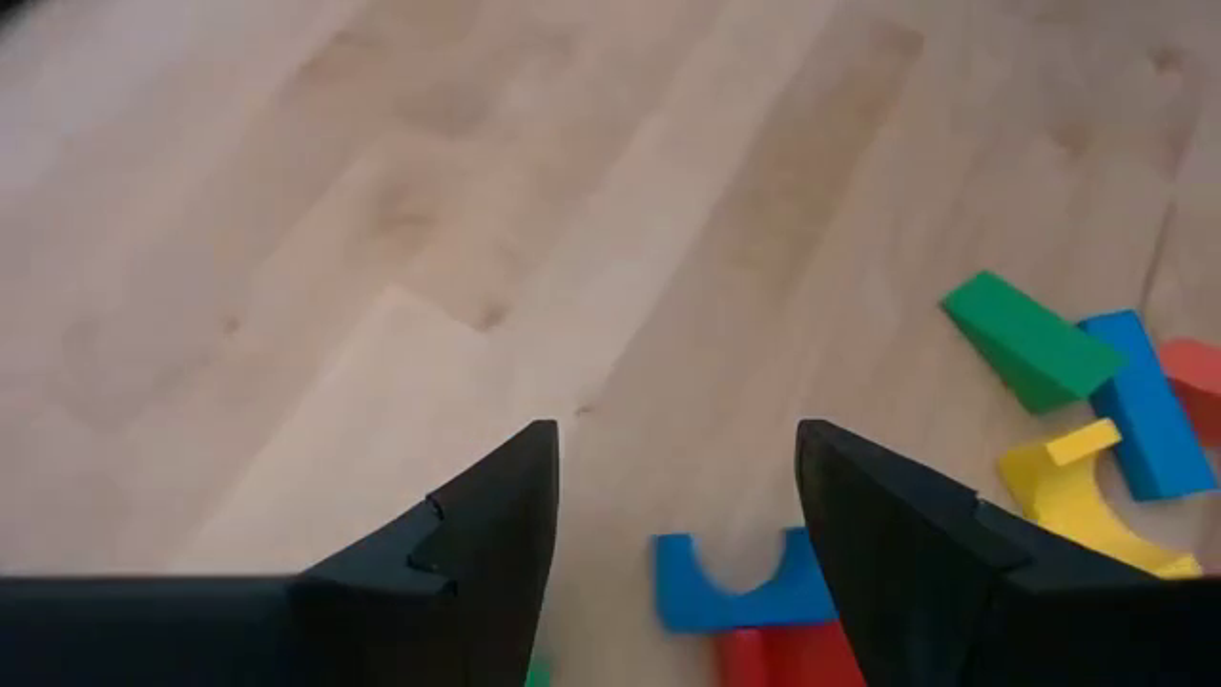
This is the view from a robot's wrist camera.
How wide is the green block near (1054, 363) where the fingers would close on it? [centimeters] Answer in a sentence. For the green block near (1054, 363), the width is 3.4 centimeters.
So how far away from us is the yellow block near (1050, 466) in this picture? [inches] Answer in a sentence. Seen from the camera, the yellow block near (1050, 466) lies at a depth of 8.7 inches.
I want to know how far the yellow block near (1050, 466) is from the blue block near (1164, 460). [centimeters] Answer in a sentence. A straight line from the yellow block near (1050, 466) to the blue block near (1164, 460) would be 5.9 centimeters long.
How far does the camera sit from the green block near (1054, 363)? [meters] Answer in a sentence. The camera is separated from the green block near (1054, 363) by 0.241 meters.
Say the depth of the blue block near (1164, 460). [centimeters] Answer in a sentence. The blue block near (1164, 460) has a depth from the camera of 23.9 centimeters.
